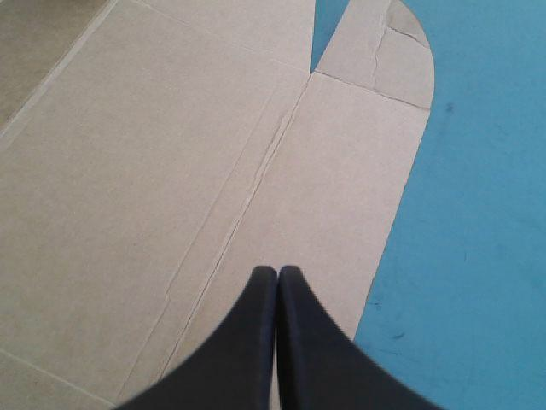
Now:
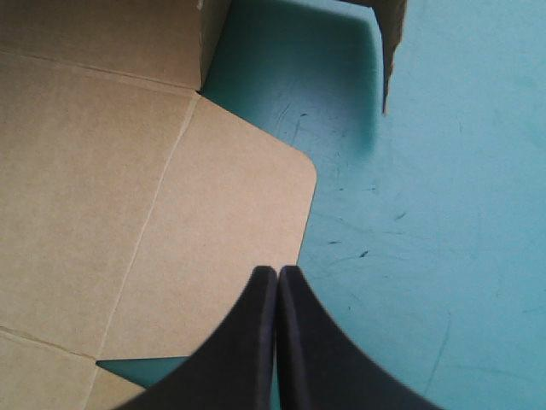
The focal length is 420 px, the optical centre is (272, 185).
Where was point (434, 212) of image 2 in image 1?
[432, 340]
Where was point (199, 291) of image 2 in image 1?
hidden
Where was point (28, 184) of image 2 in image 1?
[35, 244]
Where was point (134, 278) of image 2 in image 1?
[125, 361]
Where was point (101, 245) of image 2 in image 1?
[97, 321]
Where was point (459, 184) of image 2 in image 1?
[458, 314]
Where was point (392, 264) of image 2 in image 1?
hidden
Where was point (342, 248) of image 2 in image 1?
hidden
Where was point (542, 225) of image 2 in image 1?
[531, 369]
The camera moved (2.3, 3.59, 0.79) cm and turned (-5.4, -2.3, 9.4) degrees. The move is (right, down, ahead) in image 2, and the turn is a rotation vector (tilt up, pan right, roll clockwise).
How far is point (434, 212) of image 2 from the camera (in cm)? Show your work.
Match in image 1: (432, 340)
Lens distortion: small
Without the rotation = (432, 340) rotated by (5.4, 2.3, -9.4) degrees = (467, 270)
Shift in y = 270 - 212 = 58 px
Pixels from centre = 270 - 185 = 85 px
Depth = (focal length × move down - pixels from centre × move ahead) / shift = (420 × 3.59 - 85 × 0.79) / 58 = (1507.8 - 67.15) / 58 = 1440.65 / 58 = 24.8 cm
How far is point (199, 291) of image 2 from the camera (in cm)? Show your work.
Match in image 1: hidden, so can't triangulate
Depth by eye ≈ 24.9 cm
